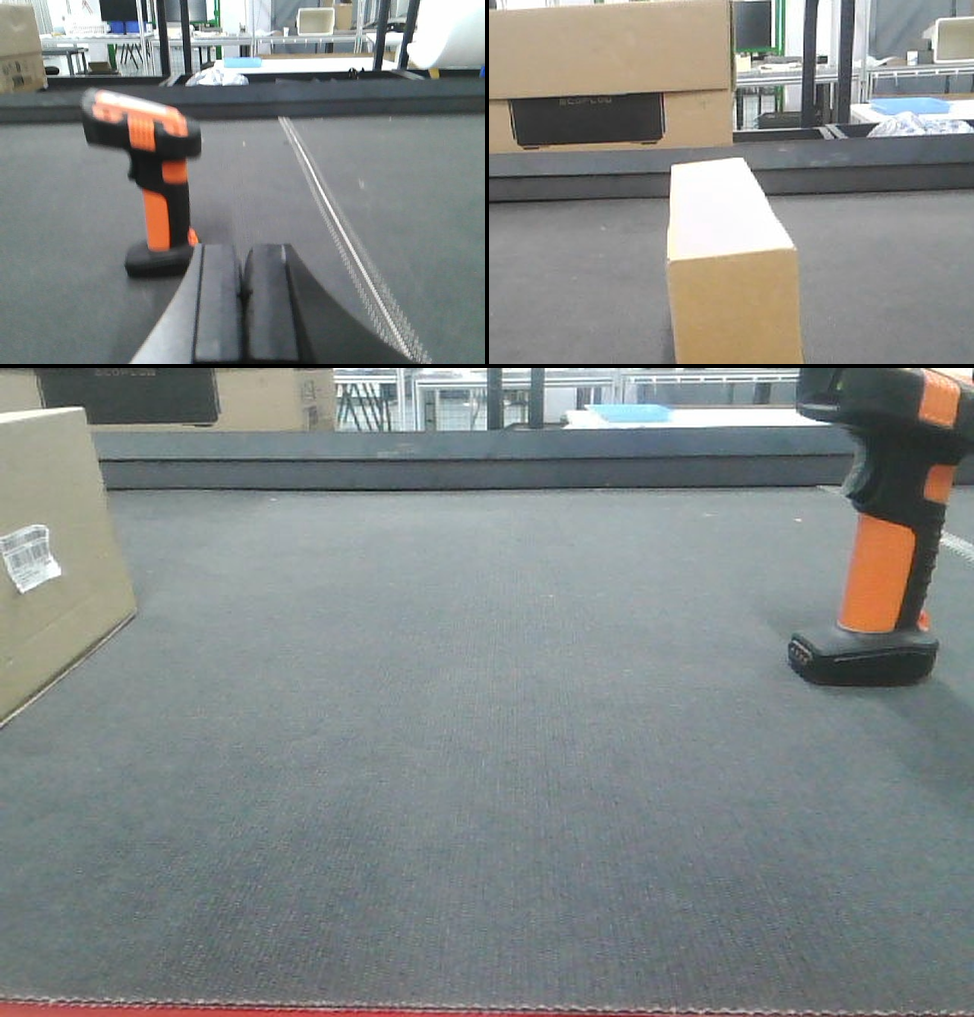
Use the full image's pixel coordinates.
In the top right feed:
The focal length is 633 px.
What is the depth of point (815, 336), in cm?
52.5
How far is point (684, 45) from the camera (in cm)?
96.2
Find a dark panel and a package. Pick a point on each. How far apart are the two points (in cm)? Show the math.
Dark panel: at (587, 120), depth ≈ 100.5 cm
Package: at (735, 299), depth ≈ 24.5 cm
Offset in the image plane ≈ 27.1 cm
Depth offset = 100.5 − 24.5 = 76.0 cm
Total distance = √(offset in the image plane² + depth offset²) = √(27.1² + 76.0²) = 80.7 cm
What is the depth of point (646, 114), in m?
1.006
